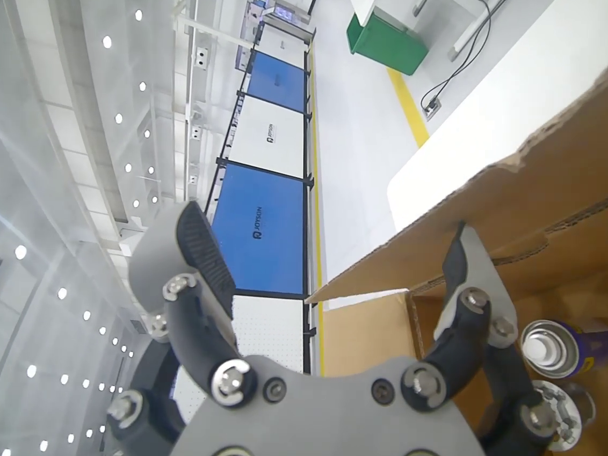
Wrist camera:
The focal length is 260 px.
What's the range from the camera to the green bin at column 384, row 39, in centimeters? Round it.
152
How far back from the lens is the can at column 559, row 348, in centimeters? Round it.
18
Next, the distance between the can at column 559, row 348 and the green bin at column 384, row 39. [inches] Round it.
69
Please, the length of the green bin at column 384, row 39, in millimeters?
541
